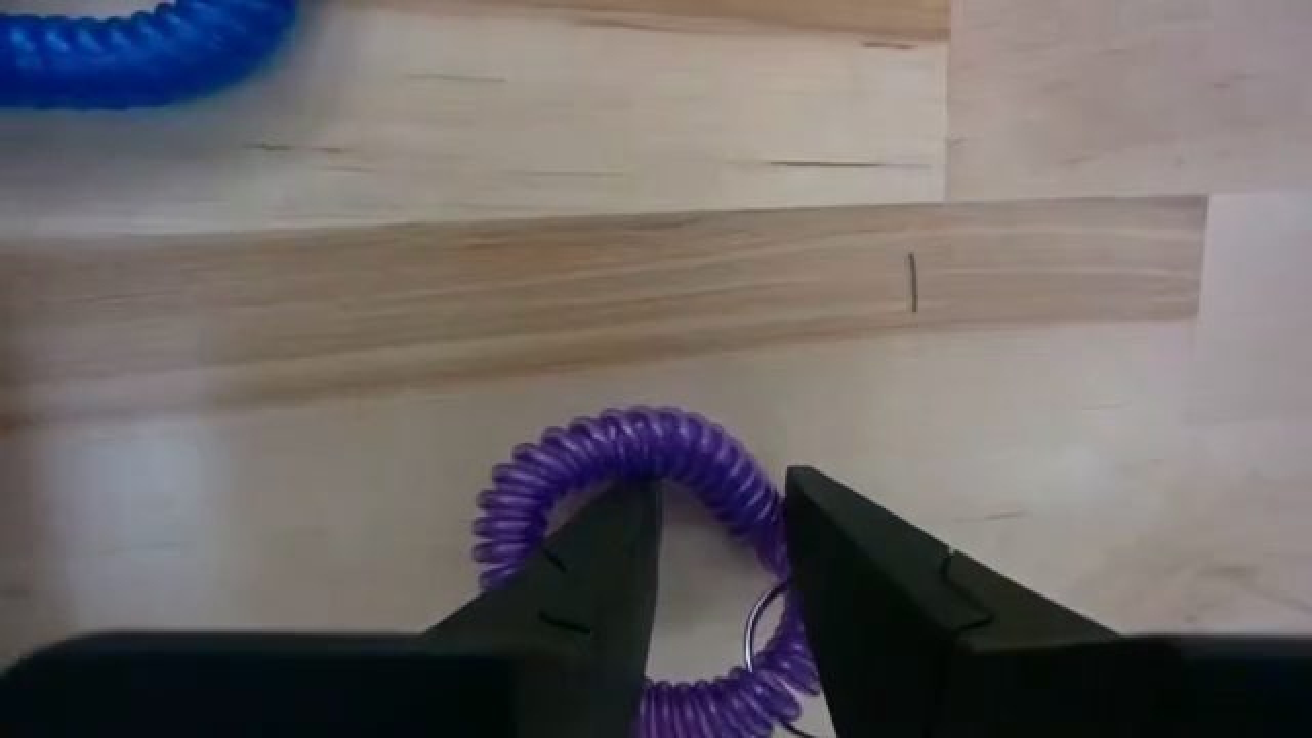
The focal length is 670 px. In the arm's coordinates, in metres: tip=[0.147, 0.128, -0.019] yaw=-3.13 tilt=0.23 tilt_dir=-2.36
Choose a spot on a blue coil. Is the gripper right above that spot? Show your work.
Blue coil: at (132, 48)
Spot straight below the gripper: (723, 490)
Error right in the picture: about -0.076 m
Error up in the picture: about 0.063 m
Picture right, in the arm's axes = (cos(yaw), sin(yaw)) = (cos(-3.13), sin(-3.13)) = (-1.000, -0.012)
Picture up, in the arm's axes = (-sin(yaw), cos(yaw)) = (0.012, -1.000)
Move = error right * picture right + error up * picture up = -0.076 * (-1.000, -0.012) + 0.063 * (0.012, -1.000) = (0.077, -0.062) m
New position = tip + move = (0.147, 0.128) + (0.077, -0.062) = (0.224, 0.066) m
Distance to move = sqrt(0.077^2 + (-0.062)^2) = 0.099 m
Lined up (within 0.02 m)? 0.099 >= 0.02, so no
